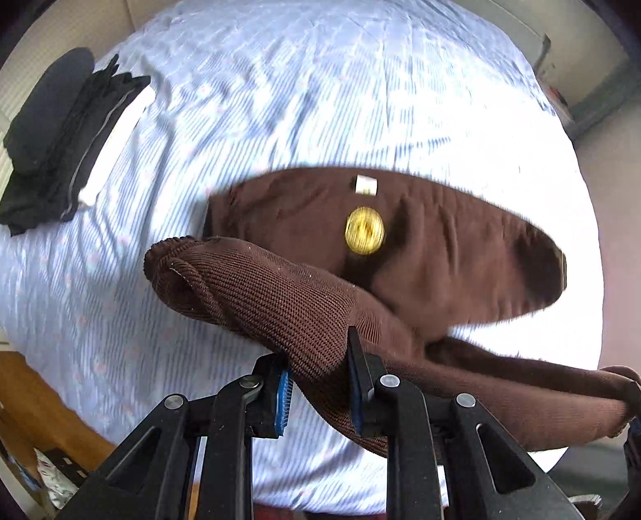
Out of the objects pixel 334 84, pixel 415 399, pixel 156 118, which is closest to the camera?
pixel 415 399

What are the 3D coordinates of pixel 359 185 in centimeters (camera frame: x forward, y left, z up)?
(29.0, -4.6, 8.9)

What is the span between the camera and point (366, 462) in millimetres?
236

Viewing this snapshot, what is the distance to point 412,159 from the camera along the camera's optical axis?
33.0 centimetres

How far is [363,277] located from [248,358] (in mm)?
150

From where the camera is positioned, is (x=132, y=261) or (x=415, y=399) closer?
(x=415, y=399)

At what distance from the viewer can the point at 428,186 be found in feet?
1.006

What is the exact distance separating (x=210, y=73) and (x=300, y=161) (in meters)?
0.262

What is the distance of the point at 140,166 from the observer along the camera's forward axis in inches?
10.59

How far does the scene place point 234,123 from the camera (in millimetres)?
302

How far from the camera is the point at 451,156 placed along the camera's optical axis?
1.139 feet

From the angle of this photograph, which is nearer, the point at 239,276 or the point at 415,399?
the point at 415,399

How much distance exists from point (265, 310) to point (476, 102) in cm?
62.1

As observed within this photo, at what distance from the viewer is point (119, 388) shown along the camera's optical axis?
209mm

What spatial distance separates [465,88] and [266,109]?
469mm

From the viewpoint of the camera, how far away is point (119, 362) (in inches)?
8.57

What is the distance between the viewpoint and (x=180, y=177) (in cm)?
27.2

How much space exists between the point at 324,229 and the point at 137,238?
9.08 inches

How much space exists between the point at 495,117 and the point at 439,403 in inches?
25.22

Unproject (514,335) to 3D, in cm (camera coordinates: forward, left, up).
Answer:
(30.2, -31.2, -11.7)

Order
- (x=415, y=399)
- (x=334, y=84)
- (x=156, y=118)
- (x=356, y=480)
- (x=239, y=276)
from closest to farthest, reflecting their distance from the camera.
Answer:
1. (x=415, y=399)
2. (x=239, y=276)
3. (x=356, y=480)
4. (x=156, y=118)
5. (x=334, y=84)

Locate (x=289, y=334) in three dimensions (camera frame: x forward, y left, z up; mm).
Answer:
(91, 11, -28)

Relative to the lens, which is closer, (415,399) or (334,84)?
(415,399)
